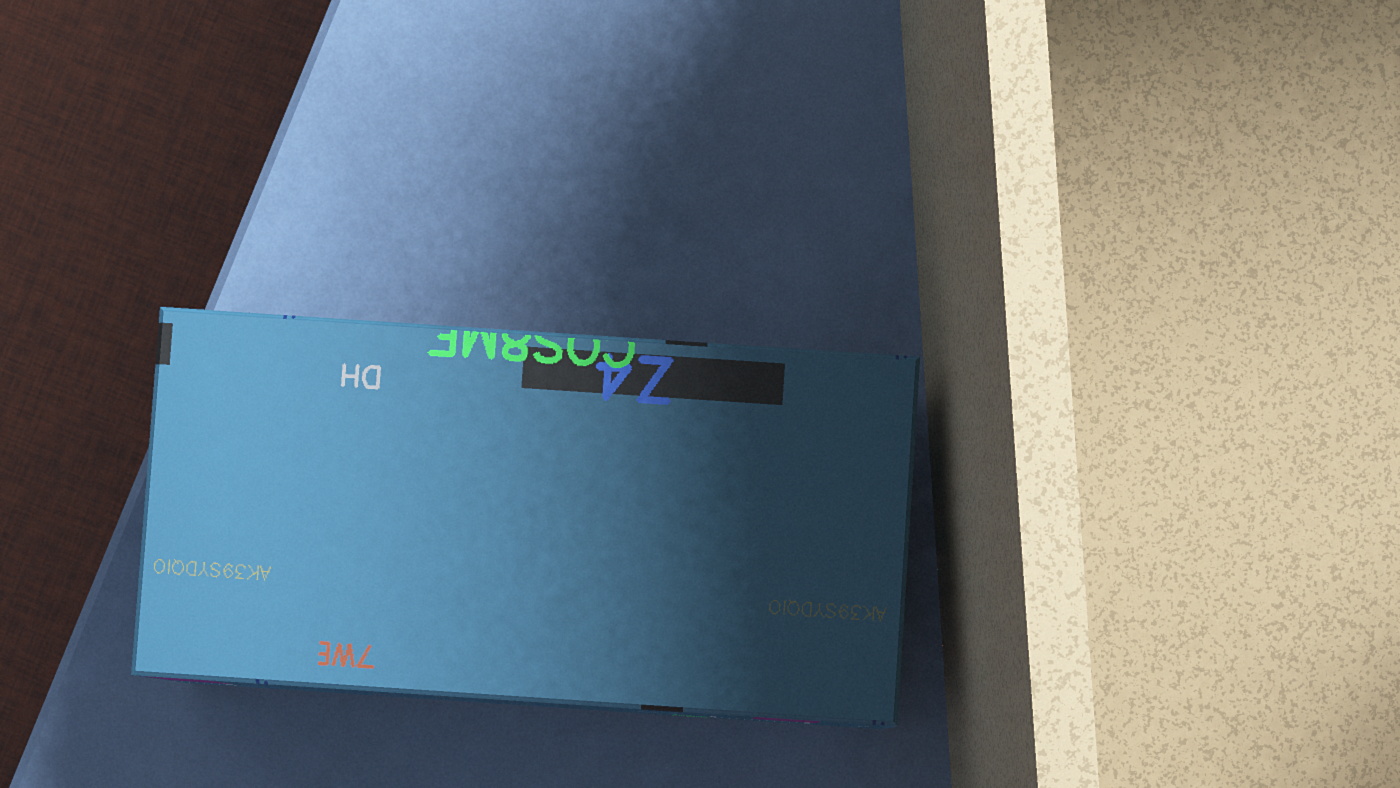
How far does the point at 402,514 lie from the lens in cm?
71.3

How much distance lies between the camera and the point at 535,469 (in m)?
0.71

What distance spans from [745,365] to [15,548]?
0.80 m

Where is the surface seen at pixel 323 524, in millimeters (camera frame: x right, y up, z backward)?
(-65, -23, -713)

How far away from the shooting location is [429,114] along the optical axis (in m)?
0.80

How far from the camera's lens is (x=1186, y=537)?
78.4 cm

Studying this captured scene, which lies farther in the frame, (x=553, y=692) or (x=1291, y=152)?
(x=1291, y=152)

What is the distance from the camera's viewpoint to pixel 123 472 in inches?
57.88

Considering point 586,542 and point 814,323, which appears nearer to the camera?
point 586,542

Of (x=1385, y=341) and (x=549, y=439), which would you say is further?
(x=1385, y=341)

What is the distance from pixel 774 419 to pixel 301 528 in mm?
84

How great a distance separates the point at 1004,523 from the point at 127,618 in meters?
0.24

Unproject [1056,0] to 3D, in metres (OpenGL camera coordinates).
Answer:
(0.069, 0.076, -0.794)

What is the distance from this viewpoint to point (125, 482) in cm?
147.0

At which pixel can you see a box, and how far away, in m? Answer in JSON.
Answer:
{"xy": [527, 518], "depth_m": 0.712}

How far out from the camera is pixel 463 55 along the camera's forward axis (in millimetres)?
796

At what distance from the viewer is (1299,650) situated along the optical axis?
2.566ft

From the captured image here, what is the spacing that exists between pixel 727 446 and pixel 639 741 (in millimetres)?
93
